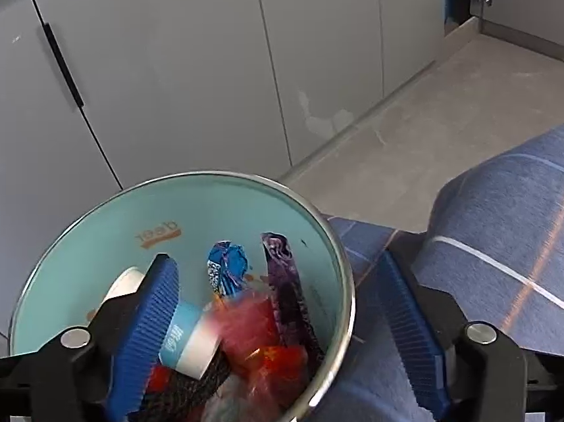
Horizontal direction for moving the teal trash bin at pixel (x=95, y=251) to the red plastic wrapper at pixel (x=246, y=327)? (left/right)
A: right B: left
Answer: A
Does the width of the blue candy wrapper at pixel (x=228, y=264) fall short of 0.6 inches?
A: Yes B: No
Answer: B
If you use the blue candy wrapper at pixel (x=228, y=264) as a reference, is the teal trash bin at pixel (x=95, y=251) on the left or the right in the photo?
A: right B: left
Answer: B
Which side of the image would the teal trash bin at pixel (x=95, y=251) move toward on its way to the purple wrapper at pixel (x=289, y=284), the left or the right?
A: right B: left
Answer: A
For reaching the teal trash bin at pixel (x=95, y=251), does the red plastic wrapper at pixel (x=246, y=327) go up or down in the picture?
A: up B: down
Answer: A
